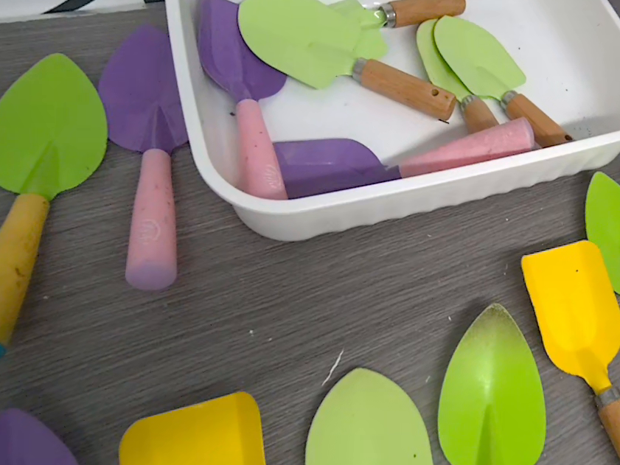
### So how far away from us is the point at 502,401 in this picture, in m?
0.302

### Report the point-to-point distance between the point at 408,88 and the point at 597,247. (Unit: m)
0.195

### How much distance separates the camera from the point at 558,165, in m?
0.338

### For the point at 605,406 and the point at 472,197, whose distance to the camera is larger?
point at 472,197

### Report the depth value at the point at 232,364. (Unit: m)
0.336

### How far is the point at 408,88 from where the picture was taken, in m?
0.403

